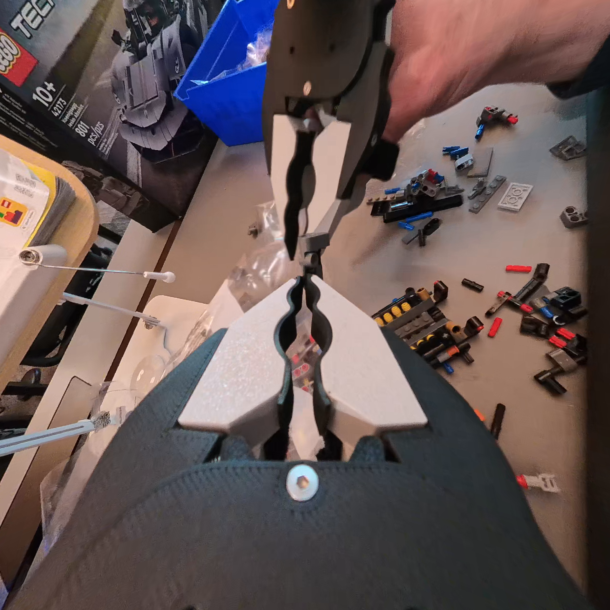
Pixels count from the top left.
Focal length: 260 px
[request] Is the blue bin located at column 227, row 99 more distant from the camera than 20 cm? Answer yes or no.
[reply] Yes.
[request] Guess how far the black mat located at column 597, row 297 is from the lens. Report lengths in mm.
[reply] Its depth is about 167 mm.
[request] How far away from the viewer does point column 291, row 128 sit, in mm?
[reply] Depth: 170 mm.
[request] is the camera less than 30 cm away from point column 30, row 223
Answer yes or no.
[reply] Yes.
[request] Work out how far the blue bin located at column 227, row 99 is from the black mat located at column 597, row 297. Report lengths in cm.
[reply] It comes to 45.0 cm.
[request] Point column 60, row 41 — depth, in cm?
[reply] It's roughly 29.3 cm from the lens.
